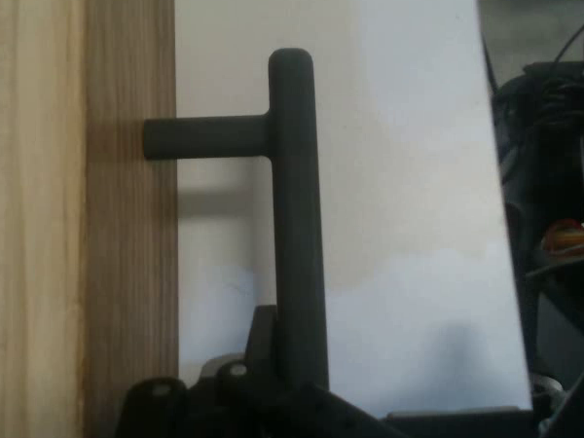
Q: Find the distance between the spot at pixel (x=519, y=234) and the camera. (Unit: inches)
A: 25.8in
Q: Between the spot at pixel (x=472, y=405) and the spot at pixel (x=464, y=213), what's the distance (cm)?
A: 7.9cm
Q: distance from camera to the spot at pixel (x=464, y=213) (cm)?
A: 25.2cm
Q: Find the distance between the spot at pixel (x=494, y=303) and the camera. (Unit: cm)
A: 24.6cm
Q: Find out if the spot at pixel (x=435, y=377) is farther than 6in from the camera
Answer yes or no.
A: yes
